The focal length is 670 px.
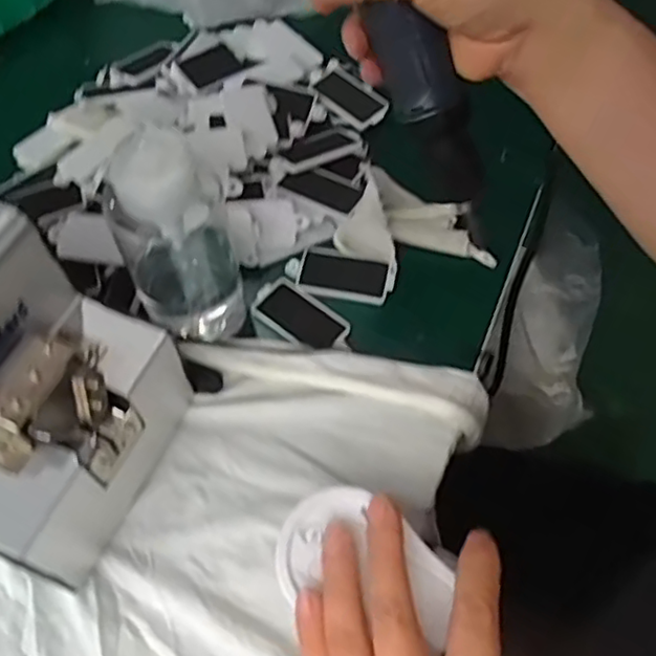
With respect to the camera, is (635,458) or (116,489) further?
(635,458)

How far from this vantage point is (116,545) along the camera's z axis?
36.5 cm

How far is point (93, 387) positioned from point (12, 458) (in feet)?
0.155

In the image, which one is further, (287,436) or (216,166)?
(216,166)

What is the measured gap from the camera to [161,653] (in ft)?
1.100

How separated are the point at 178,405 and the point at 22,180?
0.688 ft

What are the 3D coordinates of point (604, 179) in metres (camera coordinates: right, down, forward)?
(0.150, -0.081, 0.363)

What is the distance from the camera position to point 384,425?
1.291ft

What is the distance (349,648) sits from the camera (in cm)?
27.9

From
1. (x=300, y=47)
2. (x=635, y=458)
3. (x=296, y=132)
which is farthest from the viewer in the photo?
(x=635, y=458)

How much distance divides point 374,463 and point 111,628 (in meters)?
0.161

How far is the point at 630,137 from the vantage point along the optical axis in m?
0.339

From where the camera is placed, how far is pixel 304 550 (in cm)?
31.3

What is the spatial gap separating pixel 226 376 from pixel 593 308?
68.1 centimetres

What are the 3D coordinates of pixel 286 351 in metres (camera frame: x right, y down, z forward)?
(-0.025, 0.014, 0.409)

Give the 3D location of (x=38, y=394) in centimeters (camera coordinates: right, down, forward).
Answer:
(-13.0, 3.0, 30.0)

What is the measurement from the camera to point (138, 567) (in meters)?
0.357

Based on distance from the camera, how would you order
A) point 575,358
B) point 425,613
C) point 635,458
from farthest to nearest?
point 635,458 → point 575,358 → point 425,613

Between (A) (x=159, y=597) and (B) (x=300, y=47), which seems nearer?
(A) (x=159, y=597)

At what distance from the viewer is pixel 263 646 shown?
33.4 cm

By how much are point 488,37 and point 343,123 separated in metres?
0.197

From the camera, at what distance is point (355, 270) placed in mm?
446

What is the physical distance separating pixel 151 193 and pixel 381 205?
0.172m
